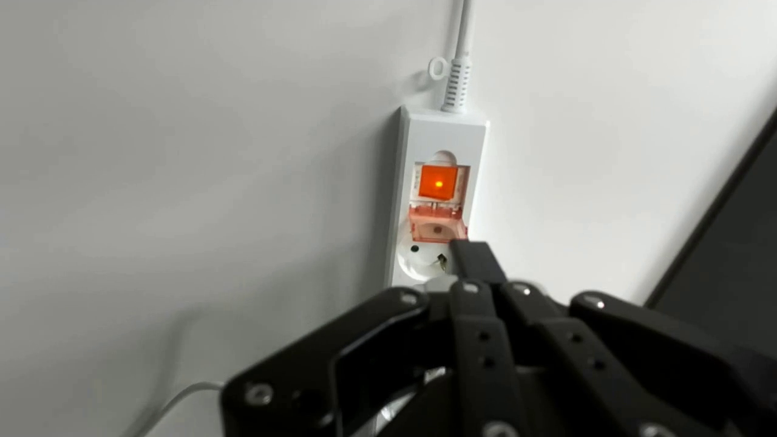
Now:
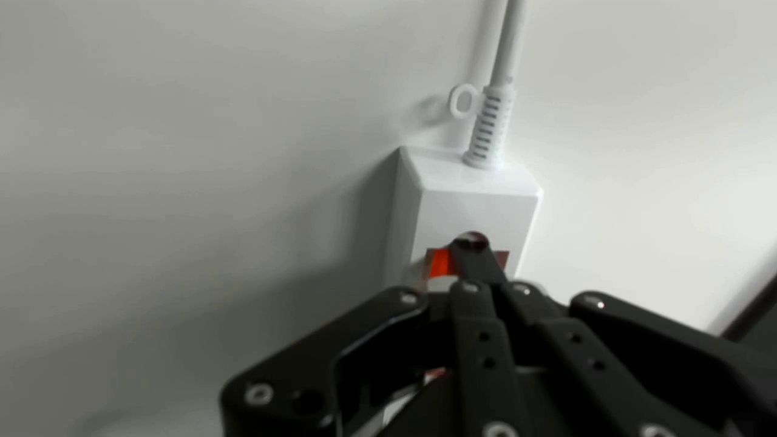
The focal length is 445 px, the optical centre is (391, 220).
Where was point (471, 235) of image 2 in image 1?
[443, 154]
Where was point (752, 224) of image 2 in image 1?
[675, 169]
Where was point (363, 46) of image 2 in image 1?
[375, 37]
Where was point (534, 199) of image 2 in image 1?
[484, 127]
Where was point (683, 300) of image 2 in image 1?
[631, 234]
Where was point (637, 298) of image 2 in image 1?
[592, 232]
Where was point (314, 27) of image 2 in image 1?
[343, 25]
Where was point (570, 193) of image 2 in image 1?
[525, 141]
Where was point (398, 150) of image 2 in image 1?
[400, 108]
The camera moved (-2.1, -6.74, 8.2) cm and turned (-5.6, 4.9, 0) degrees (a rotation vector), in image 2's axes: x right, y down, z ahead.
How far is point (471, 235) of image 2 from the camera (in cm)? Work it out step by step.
Same point in image 1: (443, 154)
Lens distortion: small
Corrected for the turn = (443, 154) rotated by (5.6, -4.9, 0) degrees = (405, 109)
Parallax in y = 109 - 235 = -126 px
Pixels from centre = 109 - 220 = -111 px
Depth = (focal length * move down - pixels from centre * move ahead) / parallax = (445 * (-6.74) - (-111) * 8.2) / (-126) = (-2999.3 - (-910.2)) / (-126) = -2089.1 / (-126) = 16.6 cm
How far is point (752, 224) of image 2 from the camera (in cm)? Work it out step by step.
Same point in image 1: (675, 169)
Lens distortion: small
Corrected for the turn = (675, 169) rotated by (5.6, -4.9, 0) degrees = (628, 128)
Parallax in x = 628 - 752 = -124 px
Pixels from centre = 628 - 391 = 237 px
Depth = (focal length * move right - pixels from centre * move ahead) / parallax = (445 * (-2.1) - 237 * 8.2) / (-124) = (-934.5 - 1943.4) / (-124) = -2877.9 / (-124) = 23.2 cm
